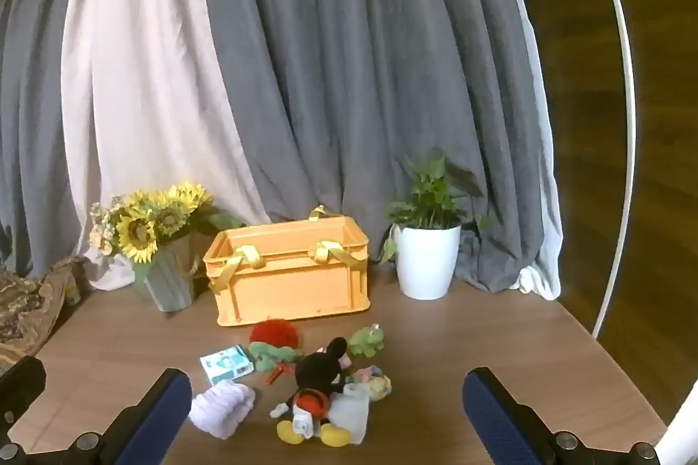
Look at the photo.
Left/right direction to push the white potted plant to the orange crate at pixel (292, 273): left.
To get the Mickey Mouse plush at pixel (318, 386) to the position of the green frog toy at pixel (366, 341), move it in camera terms 0.072 metres right, 0.038 metres up and 0.100 metres forward.
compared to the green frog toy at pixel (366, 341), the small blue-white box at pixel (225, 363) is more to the left in this shot.
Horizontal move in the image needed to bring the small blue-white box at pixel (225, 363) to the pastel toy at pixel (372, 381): right.
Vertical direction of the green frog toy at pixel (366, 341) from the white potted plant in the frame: down
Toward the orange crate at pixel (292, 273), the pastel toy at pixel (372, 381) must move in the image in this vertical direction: up.
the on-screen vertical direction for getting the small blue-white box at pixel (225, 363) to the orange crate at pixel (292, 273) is up
